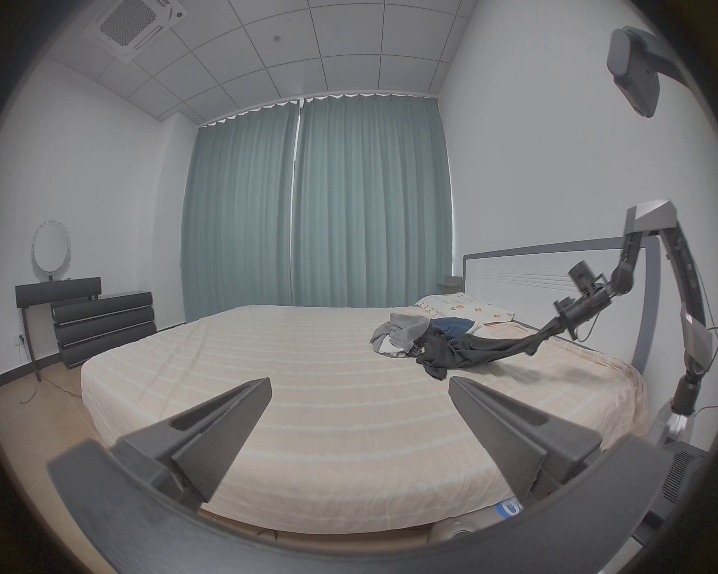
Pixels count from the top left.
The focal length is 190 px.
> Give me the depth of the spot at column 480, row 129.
111.9 centimetres
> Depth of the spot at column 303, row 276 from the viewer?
198.3 centimetres
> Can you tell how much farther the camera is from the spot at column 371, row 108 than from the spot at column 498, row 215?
67.5 centimetres
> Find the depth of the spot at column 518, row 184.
87.2 centimetres
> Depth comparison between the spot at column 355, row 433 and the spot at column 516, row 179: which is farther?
The spot at column 516, row 179
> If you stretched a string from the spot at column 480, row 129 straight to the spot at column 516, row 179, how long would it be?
65.0 centimetres
